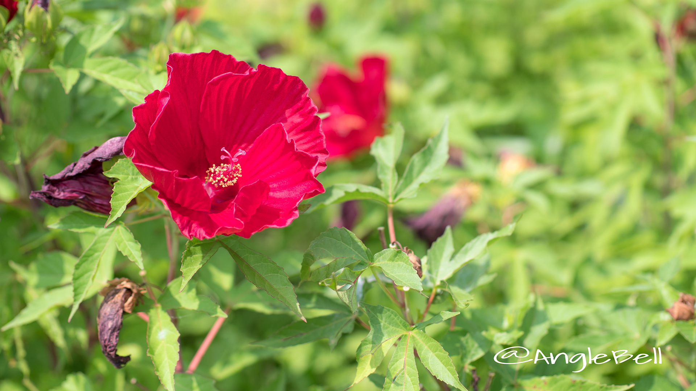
(1) distance camera the red flower petal at x=259, y=111
Round it. Tell me briefly.
Solution: Estimated at 50 cm.
(2) Are the camera and the spot at x=226, y=104 less than 62 cm apart? (Y/N)
Solution: Y
(3) Is the red hibiscus flower at x=227, y=144 less than 100 cm from the camera? (Y/N)
Solution: Y
(4) From this vantage point, how far off is the green leaf at x=313, y=331? Round it. Tell me briefly.
Solution: Approximately 53 cm.
(5) the spot at x=527, y=332 further than 90 cm from cam
(Y/N)
Solution: N
(6) So how far away from us is the spot at x=86, y=126 in this picture? Round it. Tell me briefly.
Solution: Approximately 65 cm.
(7) How far is the spot at x=247, y=226 from where the picture was taken? Round it. Tell me briefly.
Solution: About 46 cm.
